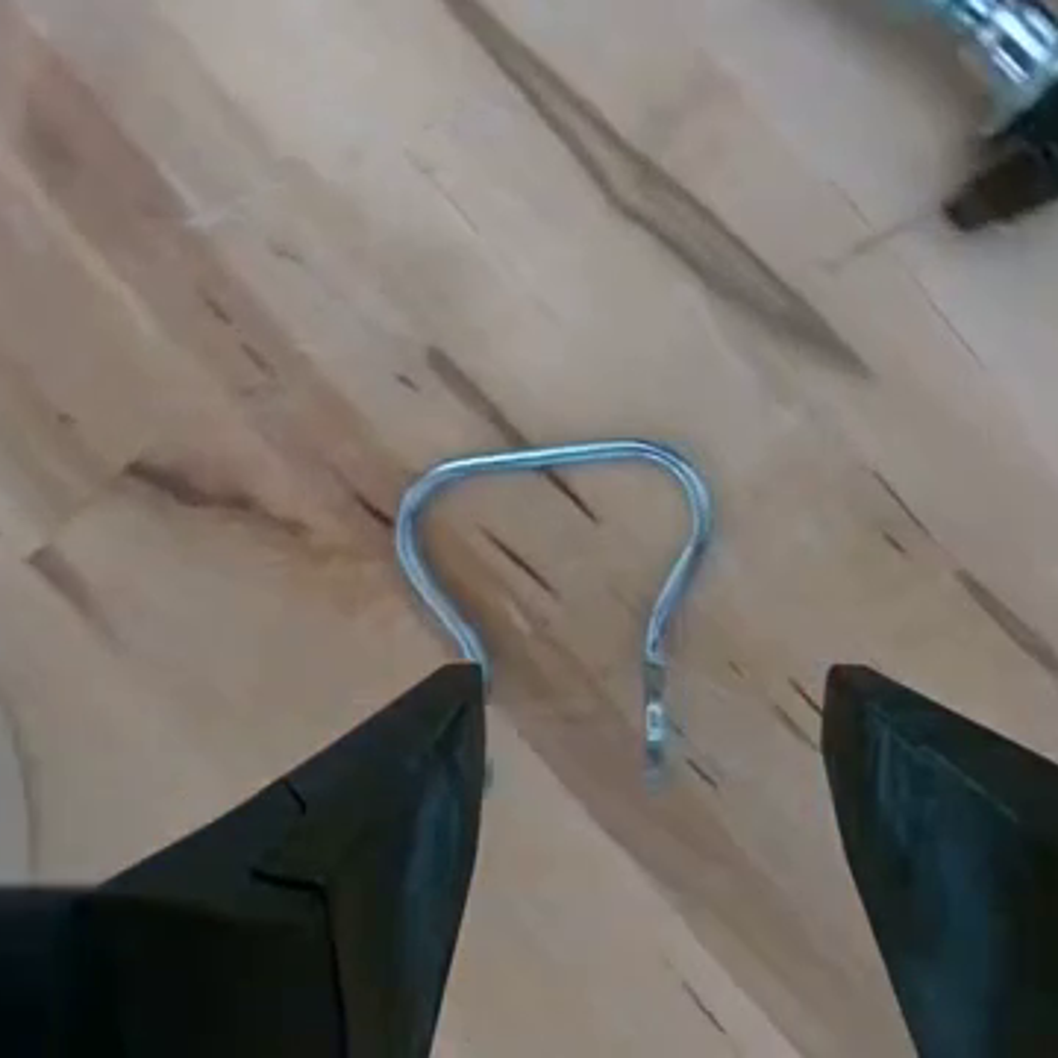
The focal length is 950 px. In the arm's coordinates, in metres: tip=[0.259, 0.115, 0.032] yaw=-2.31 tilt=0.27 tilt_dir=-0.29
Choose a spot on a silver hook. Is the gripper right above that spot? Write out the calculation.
Silver hook: at (653, 454)
Going straight down, the gripper lands at: (667, 625)
Offset right in the image: about -0.002 m
Offset up in the image: about 0.026 m
Image right, in the arm's axes = (cos(yaw), sin(yaw)) = (cos(-2.31), sin(-2.31)) = (-0.674, -0.739)
Image up, in the arm's axes = (-sin(yaw), cos(yaw)) = (0.739, -0.674)
Move = offset right * image right + offset up * image up = -0.002 * (-0.674, -0.739) + 0.026 * (0.739, -0.674) = (0.021, -0.016) m
Target = tip + move = (0.259, 0.115) + (0.021, -0.016) = (0.280, 0.099) m
Distance to move = sqrt(0.021^2 + (-0.016)^2) = 0.026 m
Lined up (within 0.02 m)? 0.026 >= 0.02, so no
